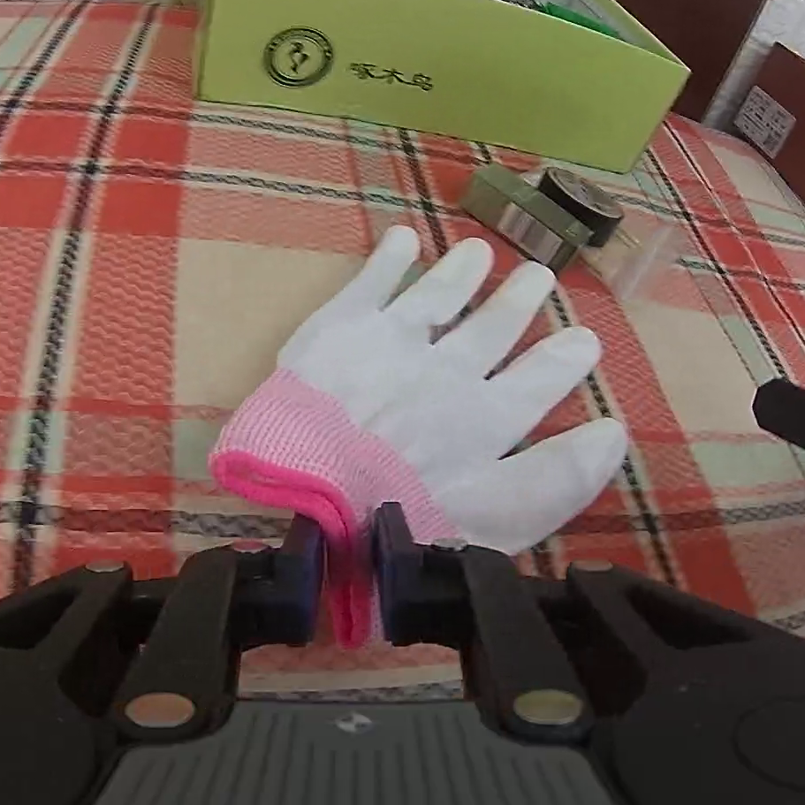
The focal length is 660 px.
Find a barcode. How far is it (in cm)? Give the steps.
Pixel: (520, 229)
Endpoints: (501, 214), (556, 255)
Apparent size = √((556 - 501)² + (255 - 214)²) = 69 px
Real size ≈ 3.2 cm
Depth = focal length · real size / apparent size = 660 · 3.2 / 69 = 30.6 cm
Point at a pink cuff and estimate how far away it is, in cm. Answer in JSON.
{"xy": [290, 448], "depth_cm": 15.1}
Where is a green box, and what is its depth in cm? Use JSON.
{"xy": [388, 49], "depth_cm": 30.6}
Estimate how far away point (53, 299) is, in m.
0.212
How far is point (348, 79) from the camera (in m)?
0.318
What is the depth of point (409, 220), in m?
0.292
